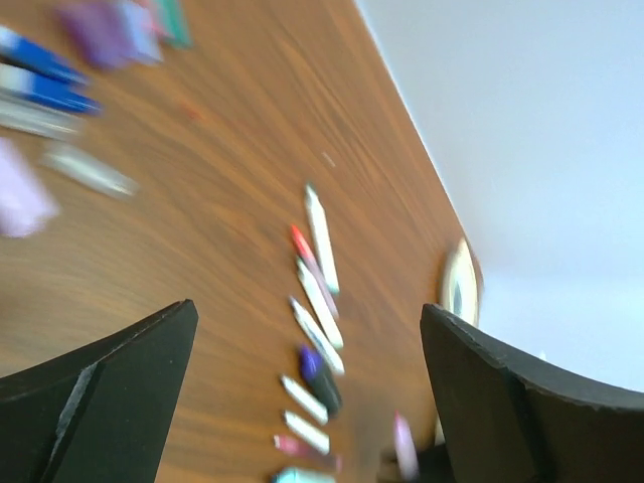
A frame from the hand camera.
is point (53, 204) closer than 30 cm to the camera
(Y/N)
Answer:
Y
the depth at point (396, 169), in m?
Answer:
Approximately 0.56 m.
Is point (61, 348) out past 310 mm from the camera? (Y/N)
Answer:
N
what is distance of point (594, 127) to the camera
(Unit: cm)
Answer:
The camera is 54 cm from point (594, 127).
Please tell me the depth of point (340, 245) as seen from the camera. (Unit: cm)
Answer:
About 43 cm from the camera.
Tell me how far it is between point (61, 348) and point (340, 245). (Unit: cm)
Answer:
28 cm or so.
